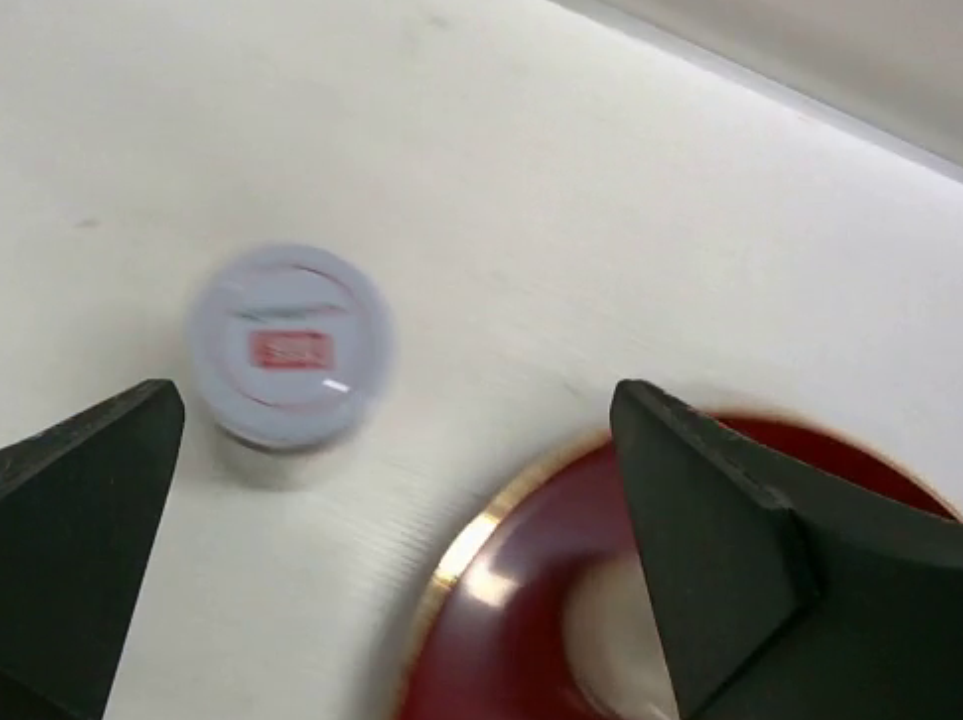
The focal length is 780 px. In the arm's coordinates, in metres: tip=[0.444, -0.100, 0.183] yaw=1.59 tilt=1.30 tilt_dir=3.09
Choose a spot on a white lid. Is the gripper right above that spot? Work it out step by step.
White lid: at (288, 332)
Spot straight below the gripper: (302, 525)
Error right in the picture ≈ -0.016 m
Error up in the picture ≈ 0.041 m
Picture right, in the arm's axes = (cos(yaw), sin(yaw)) = (cos(1.59), sin(1.59)) = (-0.019, 1.000)
Picture up, in the arm's axes = (-sin(yaw), cos(yaw)) = (-1.000, -0.019)
Move = error right × picture right + error up × picture up = -0.016 × (-0.019, 1.000) + 0.041 × (-1.000, -0.019) = (-0.041, -0.017) m
Target = tip + move = (0.444, -0.100) + (-0.041, -0.017) = (0.403, -0.117) m
Distance to move = √((-0.041)² + (-0.017)²) = 0.044 m
Lined up (within 0.02 m)? 0.044 ≥ 0.02, so no
